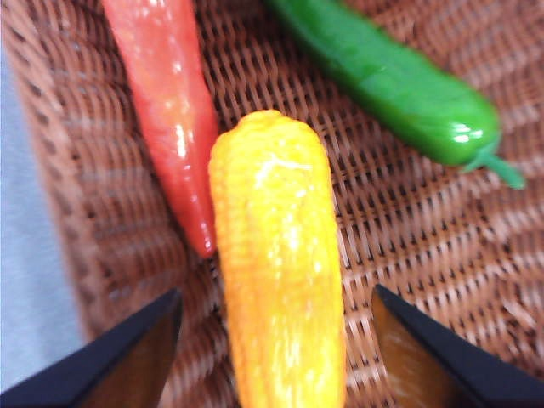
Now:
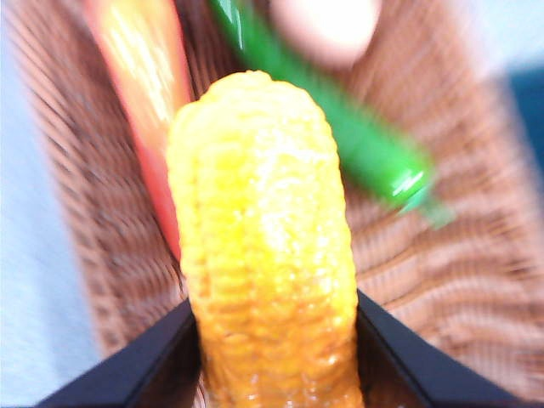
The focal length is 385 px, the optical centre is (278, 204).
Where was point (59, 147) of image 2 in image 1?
[32, 88]
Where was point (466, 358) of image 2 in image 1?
[534, 347]
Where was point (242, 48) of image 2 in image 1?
out of view
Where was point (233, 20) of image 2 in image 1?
out of view
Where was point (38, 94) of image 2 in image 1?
[3, 20]
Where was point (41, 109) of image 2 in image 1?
[6, 38]
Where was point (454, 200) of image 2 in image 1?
[531, 153]
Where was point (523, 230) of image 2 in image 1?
out of view
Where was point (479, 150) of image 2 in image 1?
out of view
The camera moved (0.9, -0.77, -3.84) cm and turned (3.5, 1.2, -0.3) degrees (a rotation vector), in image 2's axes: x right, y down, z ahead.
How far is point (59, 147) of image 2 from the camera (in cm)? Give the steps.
Match in image 1: (32, 88)
Lens distortion: small
Corrected for the turn = (32, 88) rotated by (-3.5, -1.2, 0.3) degrees = (25, 111)
Parallax in y = 111 - 147 = -36 px
Pixels from centre = 111 - 204 = -93 px
Depth = (focal length * move down - pixels from centre * move ahead) / parallax = (385 * (-0.77) - (-93) * (-3.84)) / (-36) = (-296.45 - 357.12) / (-36) = -653.57 / (-36) = 18.2 cm
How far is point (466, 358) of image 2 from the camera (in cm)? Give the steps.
Match in image 1: (534, 347)
Lens distortion: small
Corrected for the turn = (534, 347) rotated by (-3.5, -1.2, 0.3) degrees = (528, 374)
Parallax in x = 528 - 466 = 62 px
Pixels from centre = 528 - 278 = 250 px
Depth = (focal length * move right - pixels from centre * move ahead) / parallax = (385 * 0.9 - 250 * (-3.84)) / 62 = (346.5 - (-960)) / 62 = 1306.5 / 62 = 21.1 cm
